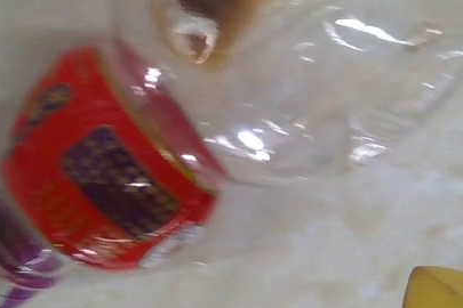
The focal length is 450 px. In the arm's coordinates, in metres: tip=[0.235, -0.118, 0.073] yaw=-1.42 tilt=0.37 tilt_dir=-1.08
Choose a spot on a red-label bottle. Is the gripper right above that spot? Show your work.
Red-label bottle: at (105, 175)
Going straight down, the gripper lands at: (130, 168)
Error right in the picture ≈ -0.014 m
Error up in the picture ≈ 0.020 m
Picture right, in the arm's axes = (cos(yaw), sin(yaw)) = (cos(-1.42), sin(-1.42)) = (0.150, -0.989)
Picture up, in the arm's axes = (-sin(yaw), cos(yaw)) = (0.989, 0.150)
Move = error right × picture right + error up × picture up = -0.014 × (0.150, -0.989) + 0.020 × (0.989, 0.150) = (0.018, 0.017) m
New position = tip + move = (0.235, -0.118) + (0.018, 0.017) = (0.253, -0.101) m
Distance to move = √(0.018² + 0.017²) = 0.025 m
Lined up (within 0.02 m)? 0.025 ≥ 0.02, so no
